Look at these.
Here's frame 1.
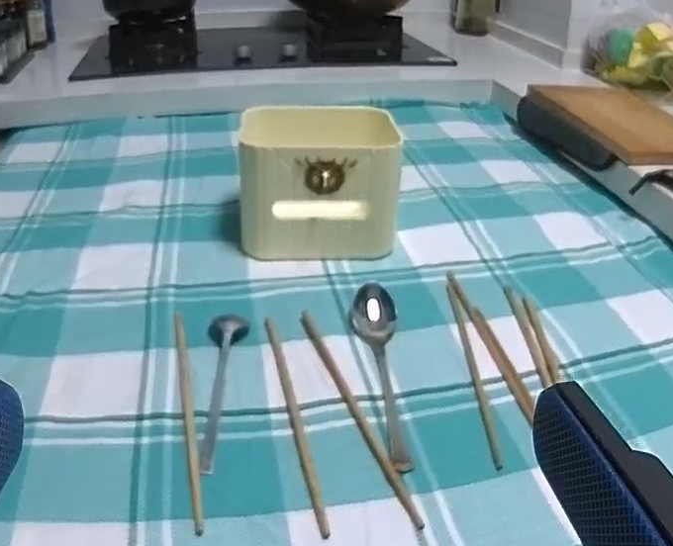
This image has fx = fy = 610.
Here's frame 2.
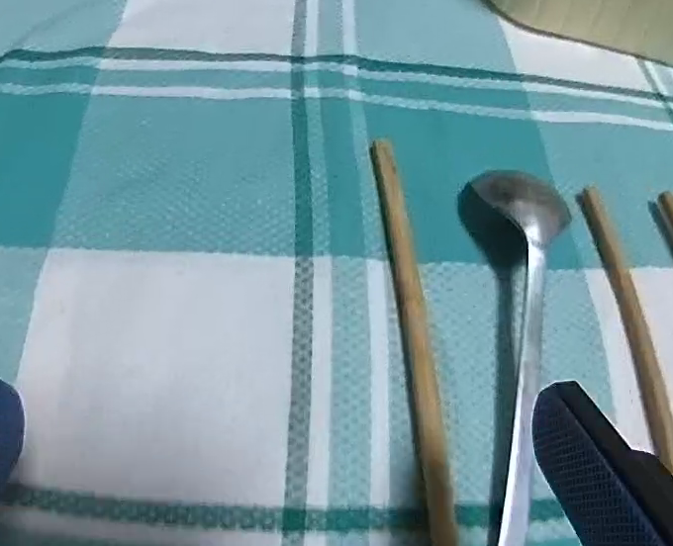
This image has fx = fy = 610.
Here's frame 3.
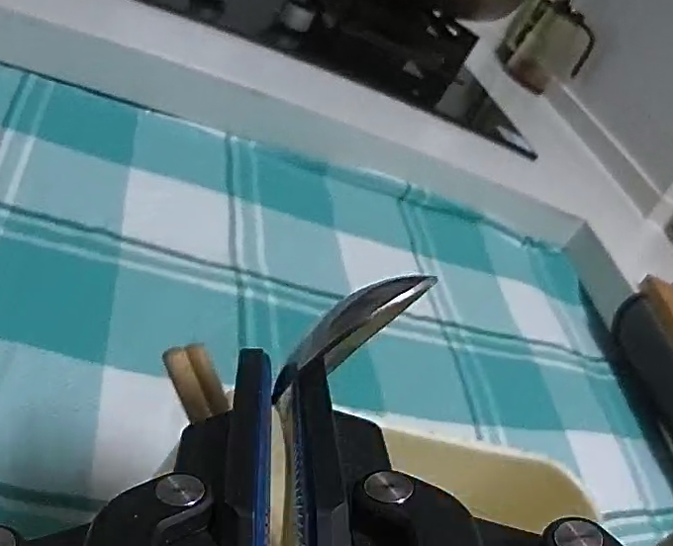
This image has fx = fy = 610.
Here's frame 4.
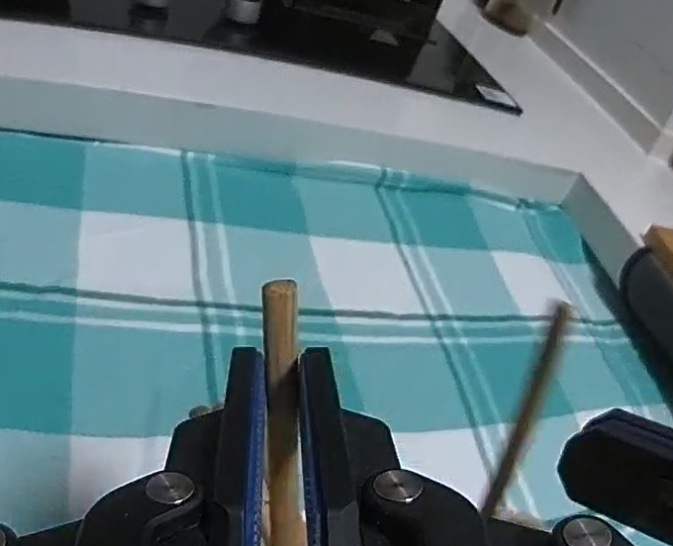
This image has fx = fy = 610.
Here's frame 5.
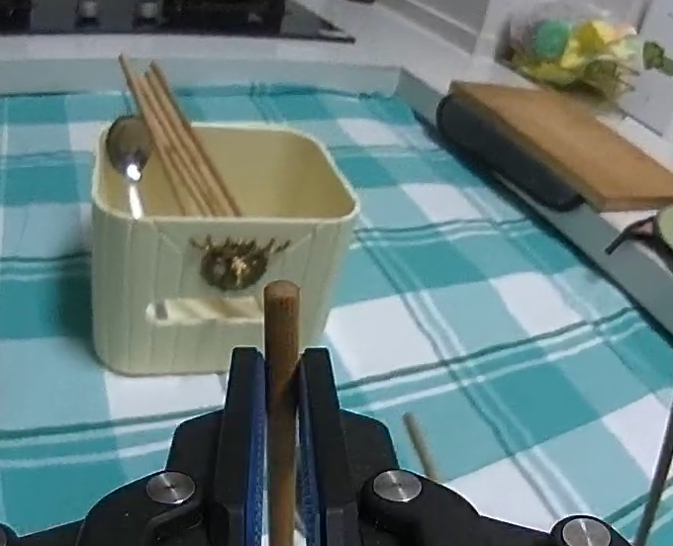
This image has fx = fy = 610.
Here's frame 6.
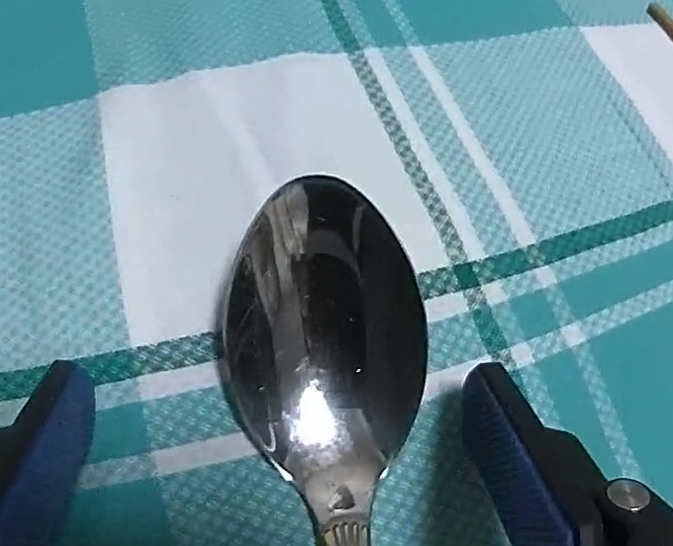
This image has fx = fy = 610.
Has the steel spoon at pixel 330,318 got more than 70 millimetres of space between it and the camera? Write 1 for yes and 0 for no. 1
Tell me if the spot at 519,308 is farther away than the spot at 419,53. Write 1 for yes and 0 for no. 0
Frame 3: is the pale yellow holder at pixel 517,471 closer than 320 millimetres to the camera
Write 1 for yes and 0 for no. 1
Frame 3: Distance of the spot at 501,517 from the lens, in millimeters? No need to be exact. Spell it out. two hundred twenty-five millimetres
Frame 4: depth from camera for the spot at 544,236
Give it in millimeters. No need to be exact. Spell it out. six hundred ten millimetres
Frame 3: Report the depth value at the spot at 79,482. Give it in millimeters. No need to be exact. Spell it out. two hundred forty-five millimetres
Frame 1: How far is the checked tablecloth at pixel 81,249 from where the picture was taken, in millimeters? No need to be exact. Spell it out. six hundred twenty-six millimetres
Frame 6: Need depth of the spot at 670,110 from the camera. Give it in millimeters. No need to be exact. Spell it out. one hundred ninety millimetres
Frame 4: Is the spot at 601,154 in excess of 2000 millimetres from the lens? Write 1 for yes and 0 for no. 0
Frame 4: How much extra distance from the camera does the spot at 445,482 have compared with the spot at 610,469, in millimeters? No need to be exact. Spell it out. two hundred thirty-three millimetres
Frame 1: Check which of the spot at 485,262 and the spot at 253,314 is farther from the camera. the spot at 485,262
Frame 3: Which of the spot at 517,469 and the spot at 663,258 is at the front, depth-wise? the spot at 517,469
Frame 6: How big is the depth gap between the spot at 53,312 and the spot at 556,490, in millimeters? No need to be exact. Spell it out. forty-four millimetres
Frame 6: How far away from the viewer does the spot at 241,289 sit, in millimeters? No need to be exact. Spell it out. one hundred twenty-seven millimetres
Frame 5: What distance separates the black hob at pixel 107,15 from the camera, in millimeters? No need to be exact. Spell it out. eight hundred twenty-seven millimetres
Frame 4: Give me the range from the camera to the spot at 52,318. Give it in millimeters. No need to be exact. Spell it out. three hundred twenty-six millimetres
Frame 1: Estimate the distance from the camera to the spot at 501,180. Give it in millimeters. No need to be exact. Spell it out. eight hundred twenty-three millimetres
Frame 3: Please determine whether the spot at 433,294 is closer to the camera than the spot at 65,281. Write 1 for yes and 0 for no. 0
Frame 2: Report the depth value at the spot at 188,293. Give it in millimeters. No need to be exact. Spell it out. one hundred seventy-six millimetres
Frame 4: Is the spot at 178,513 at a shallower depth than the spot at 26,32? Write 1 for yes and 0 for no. 1
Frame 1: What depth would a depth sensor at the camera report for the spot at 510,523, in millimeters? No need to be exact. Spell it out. three hundred sixty-four millimetres
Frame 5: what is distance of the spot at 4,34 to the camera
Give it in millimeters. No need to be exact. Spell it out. six hundred eighty-nine millimetres
